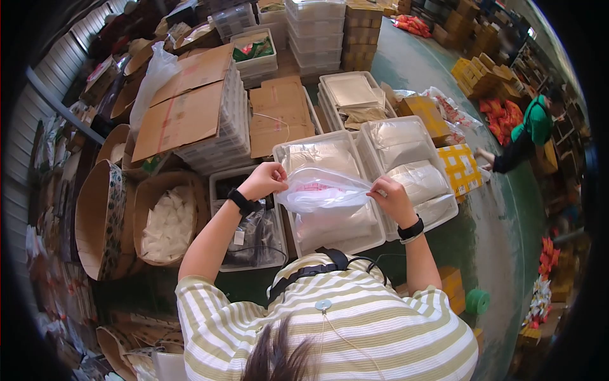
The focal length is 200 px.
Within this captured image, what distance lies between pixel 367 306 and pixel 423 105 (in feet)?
4.452

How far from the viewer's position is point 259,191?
383mm

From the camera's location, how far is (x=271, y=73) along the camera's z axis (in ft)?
5.033

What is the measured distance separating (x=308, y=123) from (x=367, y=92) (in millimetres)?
484

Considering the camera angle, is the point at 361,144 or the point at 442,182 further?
the point at 361,144

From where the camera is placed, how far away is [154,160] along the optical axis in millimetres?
897

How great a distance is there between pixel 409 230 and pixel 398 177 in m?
0.534

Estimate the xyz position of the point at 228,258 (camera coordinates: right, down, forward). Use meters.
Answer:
(-0.358, 0.350, 0.885)

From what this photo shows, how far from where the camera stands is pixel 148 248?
0.936 m

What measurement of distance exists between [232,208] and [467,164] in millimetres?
1314

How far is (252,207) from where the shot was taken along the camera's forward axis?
1.289 feet

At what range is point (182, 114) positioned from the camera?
2.302 feet

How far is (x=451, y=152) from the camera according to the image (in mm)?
914

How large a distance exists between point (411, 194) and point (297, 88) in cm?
108.9

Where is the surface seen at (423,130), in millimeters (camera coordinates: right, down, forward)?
(680, -321, 885)

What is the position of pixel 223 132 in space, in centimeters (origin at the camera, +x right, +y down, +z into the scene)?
(-36.4, -26.8, 85.2)

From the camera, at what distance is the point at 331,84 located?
123.4 cm

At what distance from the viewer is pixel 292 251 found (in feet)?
3.653

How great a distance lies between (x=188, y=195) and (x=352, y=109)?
1241 mm

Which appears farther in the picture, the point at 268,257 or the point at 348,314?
the point at 268,257

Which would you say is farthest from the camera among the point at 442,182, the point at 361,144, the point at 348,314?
the point at 361,144

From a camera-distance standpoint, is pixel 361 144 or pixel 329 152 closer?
pixel 329 152

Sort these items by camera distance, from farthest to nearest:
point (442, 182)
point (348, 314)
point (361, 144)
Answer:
point (361, 144), point (442, 182), point (348, 314)
